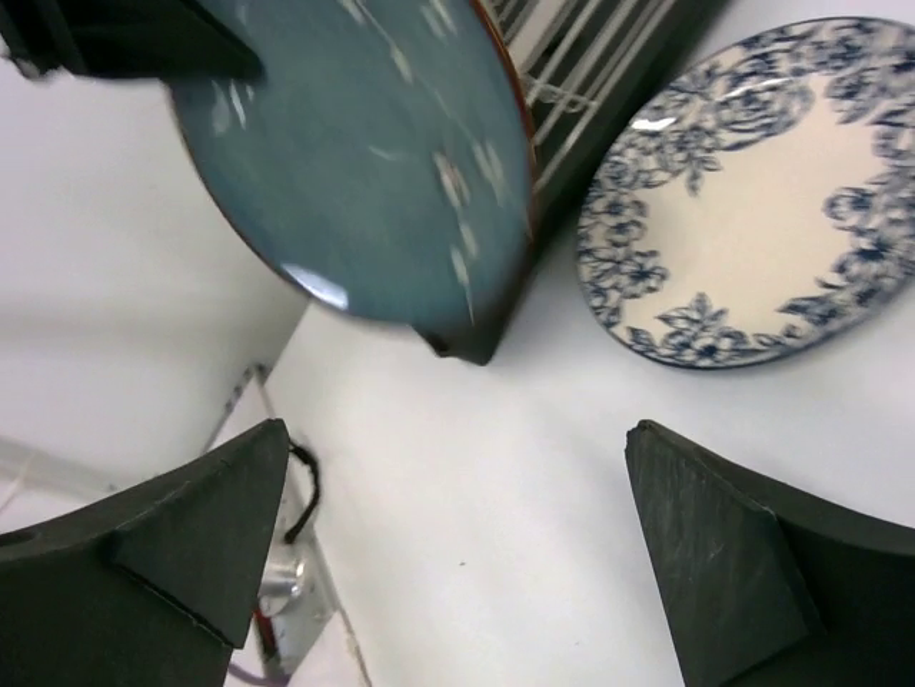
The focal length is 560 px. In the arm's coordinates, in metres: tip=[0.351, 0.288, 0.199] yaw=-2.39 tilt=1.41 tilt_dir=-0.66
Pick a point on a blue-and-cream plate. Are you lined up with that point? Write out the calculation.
Blue-and-cream plate: at (748, 222)
Where the gripper would land, going straight down: (753, 530)
Error right in the image ~ 0.042 m
Error up in the image ~ 0.168 m
Image right, in the arm's axes = (cos(yaw), sin(yaw)) = (cos(-2.39), sin(-2.39)) = (-0.731, -0.683)
Image up, in the arm's axes = (-sin(yaw), cos(yaw)) = (0.683, -0.731)
Move = error right * image right + error up * image up = 0.042 * (-0.731, -0.683) + 0.168 * (0.683, -0.731) = (0.084, -0.151) m
Goal = tip + move = (0.351, 0.288) + (0.084, -0.151) = (0.435, 0.137) m
Length of the move = sqrt(0.084**2 + (-0.151)**2) = 0.173 m
Lined up (within 0.02 m)? 0.173 >= 0.02, so no
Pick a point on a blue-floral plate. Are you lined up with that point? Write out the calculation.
Blue-floral plate: at (369, 168)
Where the gripper would land, going straight down: (753, 530)
Error right in the image ~ -0.075 m
Error up in the image ~ 0.162 m
Image right, in the arm's axes = (cos(yaw), sin(yaw)) = (cos(-2.39), sin(-2.39)) = (-0.731, -0.683)
Image up, in the arm's axes = (-sin(yaw), cos(yaw)) = (0.683, -0.731)
Move = error right * image right + error up * image up = -0.075 * (-0.731, -0.683) + 0.162 * (0.683, -0.731) = (0.165, -0.067) m
Goal = tip + move = (0.351, 0.288) + (0.165, -0.067) = (0.516, 0.221) m
Length of the move = sqrt(0.165**2 + (-0.067)**2) = 0.178 m
Lined up (within 0.02 m)? 0.178 >= 0.02, so no
